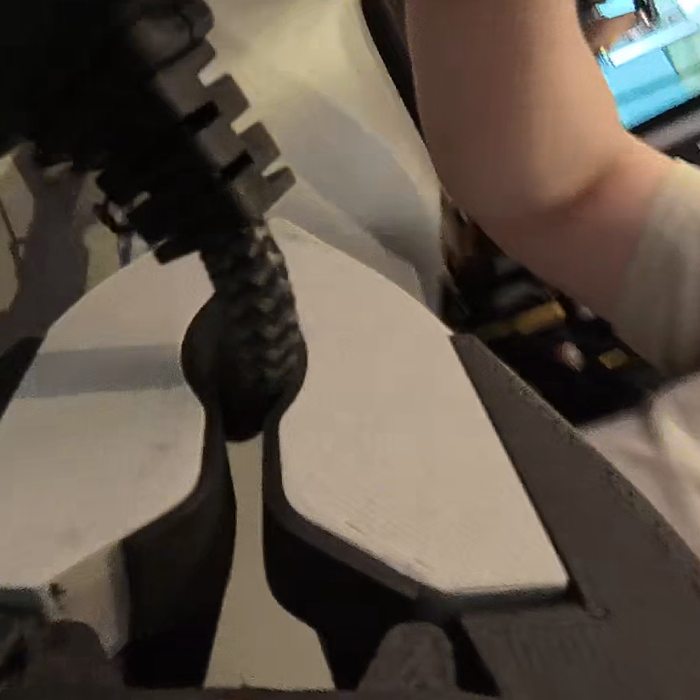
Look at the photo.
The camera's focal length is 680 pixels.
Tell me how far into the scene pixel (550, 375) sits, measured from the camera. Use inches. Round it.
Somewhere near 64 inches.
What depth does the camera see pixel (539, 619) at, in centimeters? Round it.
Depth: 7 centimeters.
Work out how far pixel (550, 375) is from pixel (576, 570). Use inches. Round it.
About 64 inches.
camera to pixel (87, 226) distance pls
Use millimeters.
178 millimeters or so.
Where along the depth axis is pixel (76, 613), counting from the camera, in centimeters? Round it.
Around 7 centimeters.
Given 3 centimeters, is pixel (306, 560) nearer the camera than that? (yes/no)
no
